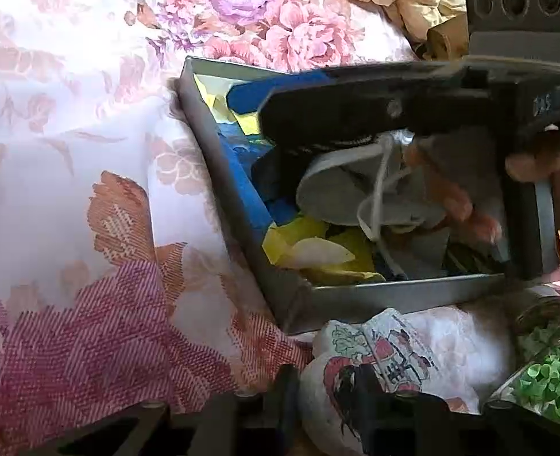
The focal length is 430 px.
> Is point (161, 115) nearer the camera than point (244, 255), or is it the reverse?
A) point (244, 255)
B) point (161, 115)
A)
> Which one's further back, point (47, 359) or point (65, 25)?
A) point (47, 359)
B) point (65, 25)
B)
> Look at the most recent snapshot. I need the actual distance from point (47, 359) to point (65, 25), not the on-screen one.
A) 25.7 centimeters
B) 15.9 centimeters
A)
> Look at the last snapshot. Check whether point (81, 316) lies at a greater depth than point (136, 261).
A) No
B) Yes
A)
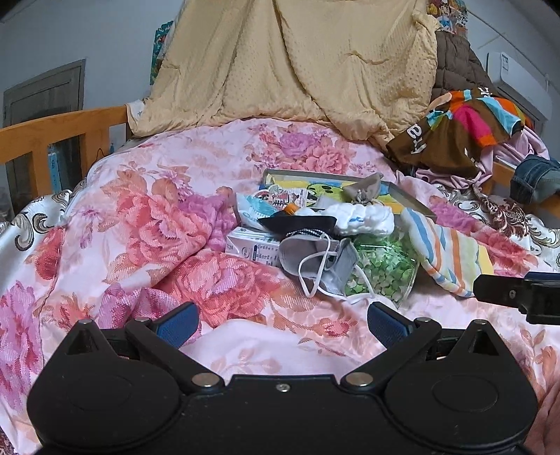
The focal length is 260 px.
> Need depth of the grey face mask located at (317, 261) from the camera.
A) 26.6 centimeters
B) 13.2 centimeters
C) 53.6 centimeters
A)
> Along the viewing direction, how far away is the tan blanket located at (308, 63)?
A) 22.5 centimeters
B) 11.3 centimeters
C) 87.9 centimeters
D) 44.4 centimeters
C)
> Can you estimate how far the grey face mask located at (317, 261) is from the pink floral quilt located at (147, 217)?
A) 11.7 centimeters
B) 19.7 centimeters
B)
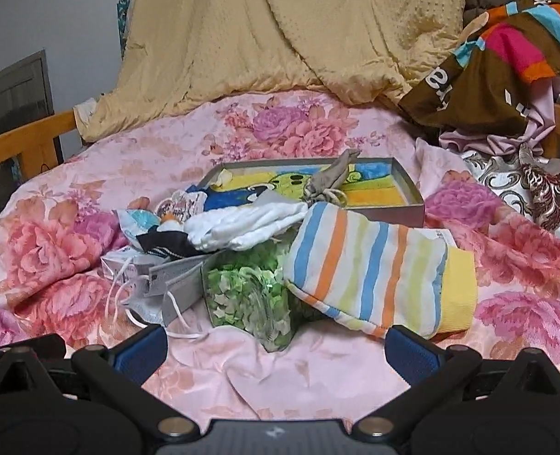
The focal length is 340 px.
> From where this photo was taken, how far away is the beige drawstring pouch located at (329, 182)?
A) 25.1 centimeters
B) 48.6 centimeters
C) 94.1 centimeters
B)
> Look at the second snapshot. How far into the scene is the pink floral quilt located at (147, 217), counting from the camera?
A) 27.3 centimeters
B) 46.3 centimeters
A)
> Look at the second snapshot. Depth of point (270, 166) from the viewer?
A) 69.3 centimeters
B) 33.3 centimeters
A)
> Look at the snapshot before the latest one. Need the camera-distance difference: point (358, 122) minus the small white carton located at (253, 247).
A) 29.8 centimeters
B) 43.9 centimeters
B)
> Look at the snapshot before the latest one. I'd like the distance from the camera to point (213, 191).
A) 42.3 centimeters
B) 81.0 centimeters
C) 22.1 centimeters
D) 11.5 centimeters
A)
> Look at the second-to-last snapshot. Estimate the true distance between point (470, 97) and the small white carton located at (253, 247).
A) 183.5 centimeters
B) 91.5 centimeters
B)
